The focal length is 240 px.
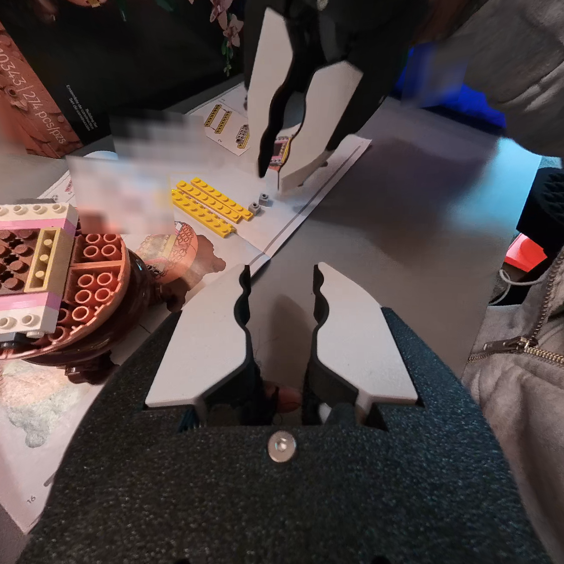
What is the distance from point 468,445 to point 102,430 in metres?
0.084

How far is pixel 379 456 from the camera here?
0.048 m

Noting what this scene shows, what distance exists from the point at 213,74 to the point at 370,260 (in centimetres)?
27.7

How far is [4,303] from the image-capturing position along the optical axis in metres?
0.096

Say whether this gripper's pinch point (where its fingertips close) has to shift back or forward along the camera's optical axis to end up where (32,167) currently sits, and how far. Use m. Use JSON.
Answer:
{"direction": "forward", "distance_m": 0.057}

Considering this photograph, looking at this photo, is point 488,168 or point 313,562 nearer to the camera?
point 313,562

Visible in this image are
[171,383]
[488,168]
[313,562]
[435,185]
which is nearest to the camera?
[313,562]

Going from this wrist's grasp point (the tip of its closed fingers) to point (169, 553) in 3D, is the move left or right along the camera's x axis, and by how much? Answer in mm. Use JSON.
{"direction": "left", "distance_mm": 18}

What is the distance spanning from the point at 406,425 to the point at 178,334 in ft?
0.238

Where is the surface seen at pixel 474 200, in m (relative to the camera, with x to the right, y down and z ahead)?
(0.208, -0.088, 0.256)

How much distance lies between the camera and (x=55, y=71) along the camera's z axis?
17.4 centimetres

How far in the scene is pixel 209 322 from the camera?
0.087 meters

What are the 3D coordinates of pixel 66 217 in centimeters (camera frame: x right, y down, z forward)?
(-10.6, -3.1, 11.6)

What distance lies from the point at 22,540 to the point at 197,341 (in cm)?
14.4

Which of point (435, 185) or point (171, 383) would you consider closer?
point (171, 383)

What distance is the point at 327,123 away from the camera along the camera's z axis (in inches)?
5.60

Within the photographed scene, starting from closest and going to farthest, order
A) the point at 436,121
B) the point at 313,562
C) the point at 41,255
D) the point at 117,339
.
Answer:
the point at 313,562 → the point at 41,255 → the point at 117,339 → the point at 436,121

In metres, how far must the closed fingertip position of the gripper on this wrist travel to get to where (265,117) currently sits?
0.104

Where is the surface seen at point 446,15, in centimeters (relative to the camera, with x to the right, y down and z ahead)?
(9.6, -15.6, 13.8)

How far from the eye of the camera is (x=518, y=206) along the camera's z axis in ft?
0.858

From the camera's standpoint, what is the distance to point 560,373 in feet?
0.419

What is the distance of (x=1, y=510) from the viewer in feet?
0.379

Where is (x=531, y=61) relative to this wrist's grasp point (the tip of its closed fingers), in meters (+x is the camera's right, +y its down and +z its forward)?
(0.159, -0.131, 0.006)

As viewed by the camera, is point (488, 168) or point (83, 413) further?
point (488, 168)

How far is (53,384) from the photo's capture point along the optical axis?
139 mm

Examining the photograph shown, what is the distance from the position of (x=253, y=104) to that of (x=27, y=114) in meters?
0.171

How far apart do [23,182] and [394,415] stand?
11.71 inches
